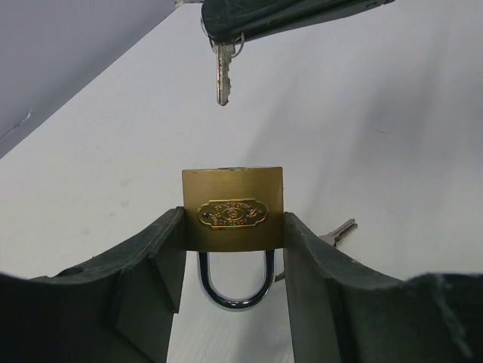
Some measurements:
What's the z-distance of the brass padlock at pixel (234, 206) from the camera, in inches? approx. 5.4 inches
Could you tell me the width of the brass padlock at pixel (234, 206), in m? approx. 0.046 metres
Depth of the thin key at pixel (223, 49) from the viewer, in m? approx. 0.126 metres
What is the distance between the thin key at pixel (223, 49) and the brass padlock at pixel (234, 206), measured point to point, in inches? approx. 2.7 inches
